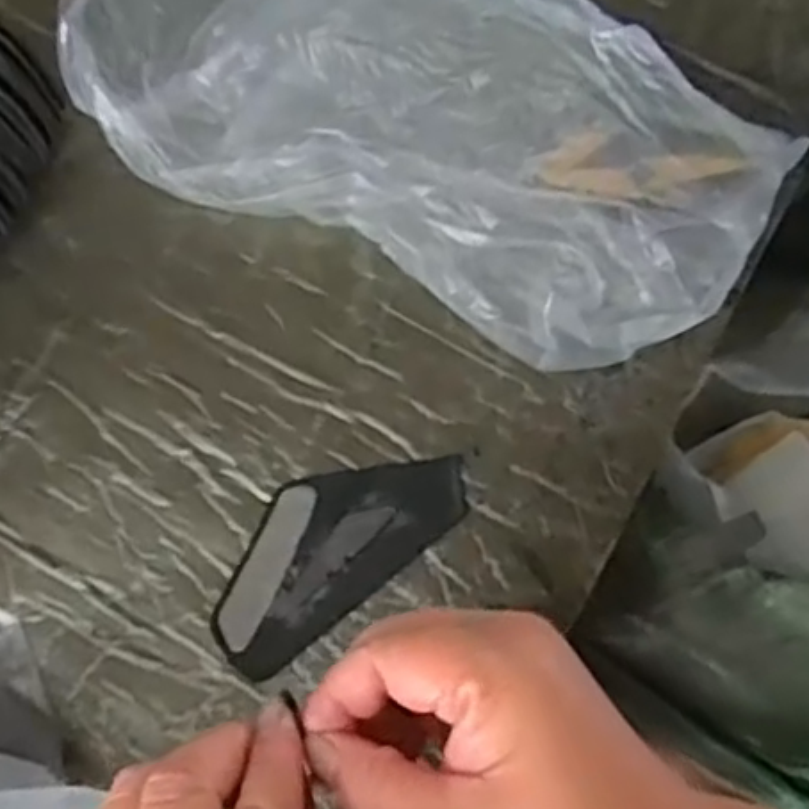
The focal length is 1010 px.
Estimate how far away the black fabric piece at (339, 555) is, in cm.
50.5
